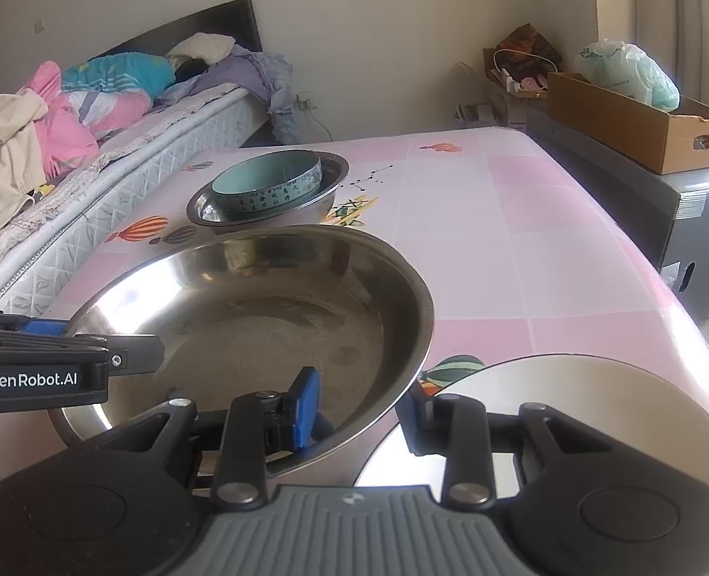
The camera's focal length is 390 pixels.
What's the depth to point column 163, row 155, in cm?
Point column 163, row 155 sits about 95.3 centimeters away.
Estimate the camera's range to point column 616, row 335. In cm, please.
Somewhere near 21.7 centimeters.
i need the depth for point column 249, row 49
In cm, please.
Depth: 159.5 centimeters.
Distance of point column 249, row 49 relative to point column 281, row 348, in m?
~1.885 meters
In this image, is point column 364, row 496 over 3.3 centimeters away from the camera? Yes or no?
yes
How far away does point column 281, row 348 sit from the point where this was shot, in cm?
It's about 19.5 centimeters away.
